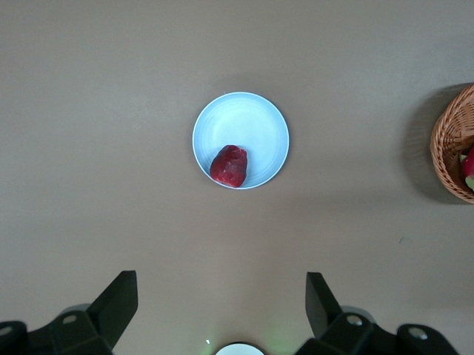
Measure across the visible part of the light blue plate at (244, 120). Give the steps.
Physical size ≈ 19.9 cm
Edges: (192, 140), (288, 140)
Apparent size = 288 − 192 = 96 px
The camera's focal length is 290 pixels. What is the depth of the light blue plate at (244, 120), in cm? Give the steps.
Depth = focal length × physical size / apparent size = 290 × 19.9 / 96 = 60.1 cm
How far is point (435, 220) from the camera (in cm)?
62.5
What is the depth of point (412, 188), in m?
0.615
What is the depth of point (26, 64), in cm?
61.0
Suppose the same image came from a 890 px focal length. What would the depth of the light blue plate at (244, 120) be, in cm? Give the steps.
Depth = focal length × physical size / apparent size = 890 × 19.9 / 96 = 184.5 cm
